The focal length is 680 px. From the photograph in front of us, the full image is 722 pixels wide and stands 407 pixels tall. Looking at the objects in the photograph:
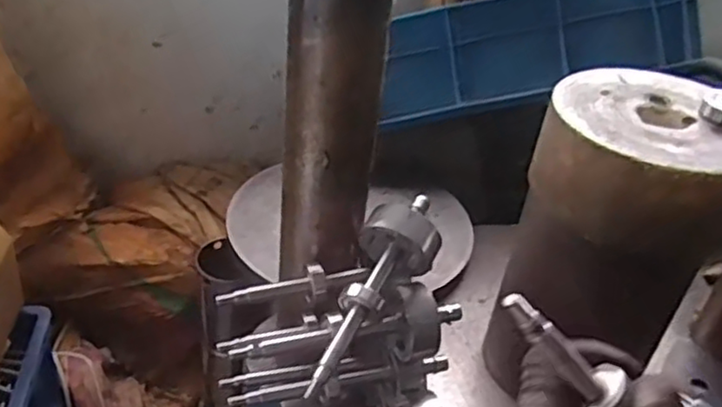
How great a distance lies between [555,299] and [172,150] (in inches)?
30.52

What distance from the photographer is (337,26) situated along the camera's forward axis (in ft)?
1.354

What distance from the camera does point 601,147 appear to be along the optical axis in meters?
0.456

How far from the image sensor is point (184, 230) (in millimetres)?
999

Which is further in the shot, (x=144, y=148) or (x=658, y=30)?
(x=144, y=148)

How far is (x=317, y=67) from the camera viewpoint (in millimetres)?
427

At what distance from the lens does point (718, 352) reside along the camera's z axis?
0.667 meters

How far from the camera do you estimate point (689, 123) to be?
502mm

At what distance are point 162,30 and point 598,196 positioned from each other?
2.496 ft

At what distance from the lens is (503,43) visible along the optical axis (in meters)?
0.802

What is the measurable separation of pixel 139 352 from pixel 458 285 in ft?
1.756

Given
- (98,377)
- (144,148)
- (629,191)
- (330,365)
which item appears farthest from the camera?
(144,148)

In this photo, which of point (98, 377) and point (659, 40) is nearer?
point (659, 40)

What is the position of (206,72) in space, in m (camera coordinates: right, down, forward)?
(-0.243, -0.204, 1.056)

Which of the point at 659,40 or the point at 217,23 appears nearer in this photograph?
the point at 659,40

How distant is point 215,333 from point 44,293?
332 millimetres

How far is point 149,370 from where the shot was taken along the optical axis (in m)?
1.002

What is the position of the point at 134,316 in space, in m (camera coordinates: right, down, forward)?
(-0.323, 0.160, 0.938)

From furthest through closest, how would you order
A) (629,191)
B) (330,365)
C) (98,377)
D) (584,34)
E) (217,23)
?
(217,23) → (98,377) → (584,34) → (629,191) → (330,365)

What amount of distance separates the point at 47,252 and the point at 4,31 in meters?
0.335

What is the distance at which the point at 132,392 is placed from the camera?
0.970 m

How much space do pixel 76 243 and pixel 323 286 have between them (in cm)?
62.7

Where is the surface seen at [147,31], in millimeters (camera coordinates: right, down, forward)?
(-325, -261, 1019)
